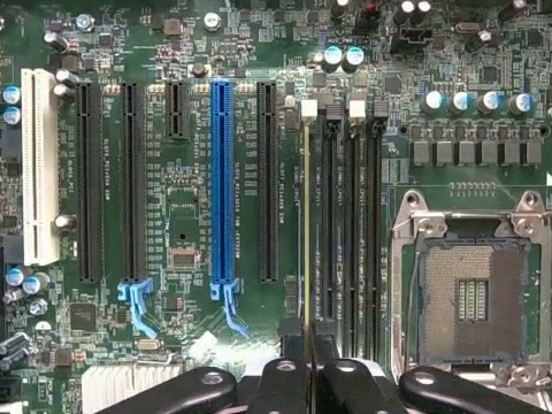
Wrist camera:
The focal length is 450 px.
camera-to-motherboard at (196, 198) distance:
0.213 m
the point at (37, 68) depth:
0.209 m
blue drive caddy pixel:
not in the image
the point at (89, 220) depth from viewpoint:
0.204 m
